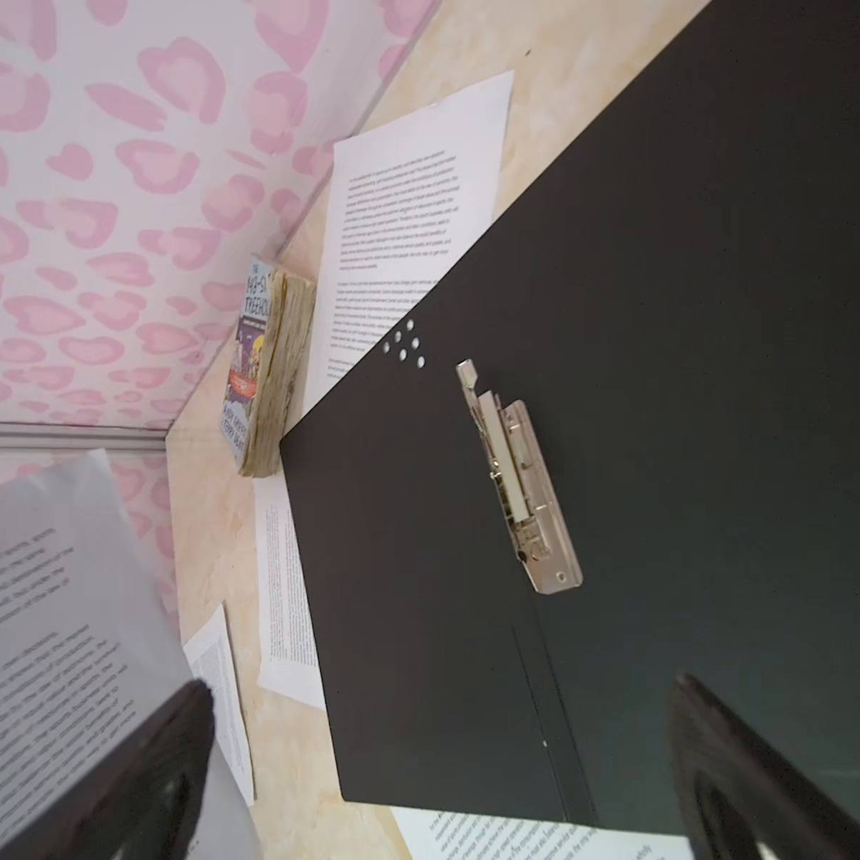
- Determine where the colourful paperback book lies with respect to the gripper's fingertips, reporting x, y, z in cm with camera axes x right, y down, z forward.
= -16.4, -10.3, 37.3
- Relative to the gripper's fingertips, what are the x, y and z of the folder? Camera axes x right, y down, z forward; units cm.
= 14.0, -7.1, 9.1
